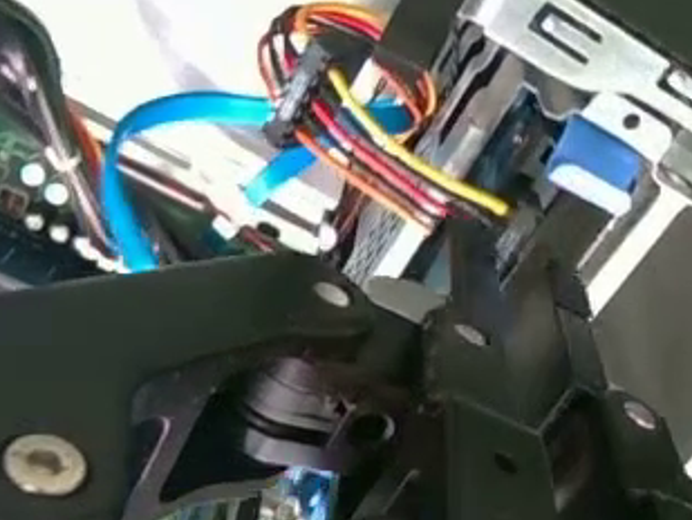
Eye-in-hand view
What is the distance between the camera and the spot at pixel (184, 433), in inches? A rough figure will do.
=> 4 in.
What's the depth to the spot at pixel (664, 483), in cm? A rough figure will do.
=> 11 cm.
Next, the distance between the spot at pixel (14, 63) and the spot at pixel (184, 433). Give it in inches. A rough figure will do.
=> 7 in.
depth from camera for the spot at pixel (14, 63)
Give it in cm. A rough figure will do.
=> 25 cm.
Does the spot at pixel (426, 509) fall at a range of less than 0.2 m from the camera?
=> Yes.
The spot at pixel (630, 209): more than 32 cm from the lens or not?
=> No.
